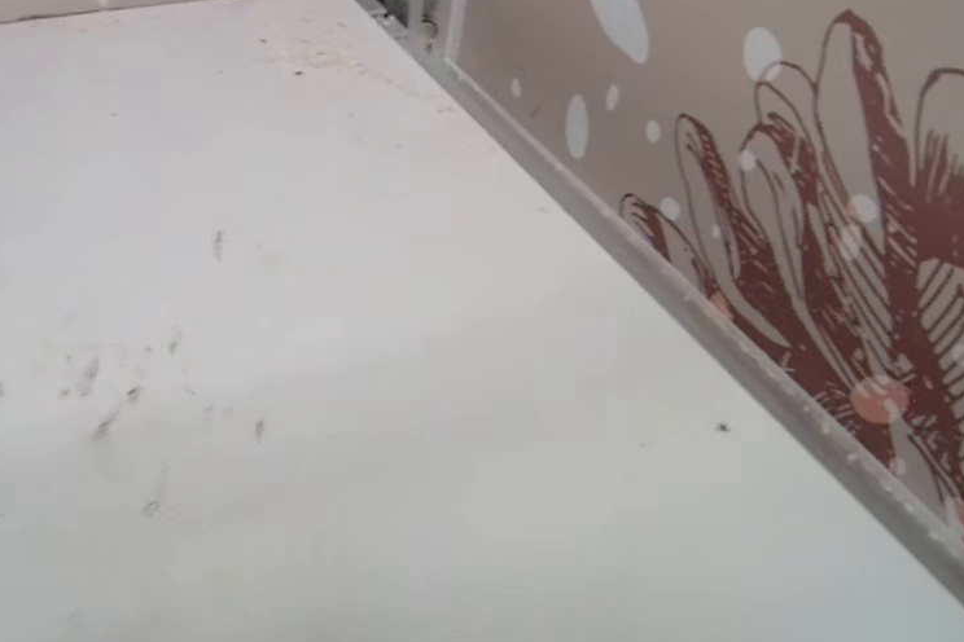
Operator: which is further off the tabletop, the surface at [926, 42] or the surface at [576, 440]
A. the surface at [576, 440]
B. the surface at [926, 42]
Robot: B
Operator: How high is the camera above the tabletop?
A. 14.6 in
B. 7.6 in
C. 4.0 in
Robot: B
